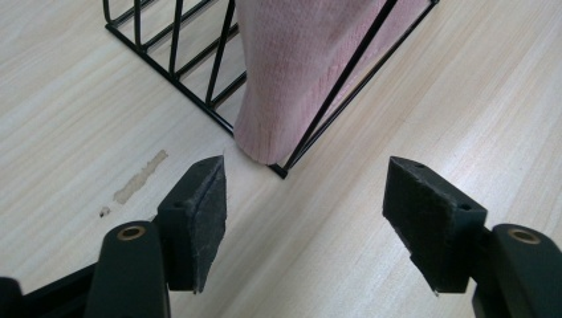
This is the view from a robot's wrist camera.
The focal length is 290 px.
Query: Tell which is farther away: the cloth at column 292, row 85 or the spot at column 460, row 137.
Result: The spot at column 460, row 137 lies farther out.
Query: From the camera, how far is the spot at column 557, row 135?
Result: The camera is 19.9 cm from the spot at column 557, row 135.
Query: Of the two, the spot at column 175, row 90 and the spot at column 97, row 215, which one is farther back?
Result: The spot at column 175, row 90 sits farther back.
